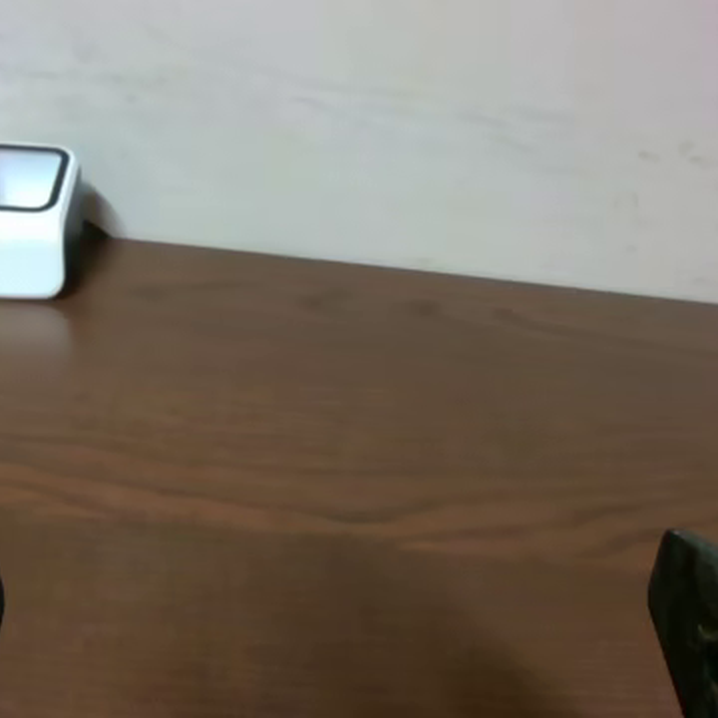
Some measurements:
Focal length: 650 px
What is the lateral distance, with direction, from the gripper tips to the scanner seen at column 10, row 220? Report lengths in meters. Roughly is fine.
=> 0.22 meters left
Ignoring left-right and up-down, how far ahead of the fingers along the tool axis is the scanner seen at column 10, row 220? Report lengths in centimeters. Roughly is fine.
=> 39 centimeters
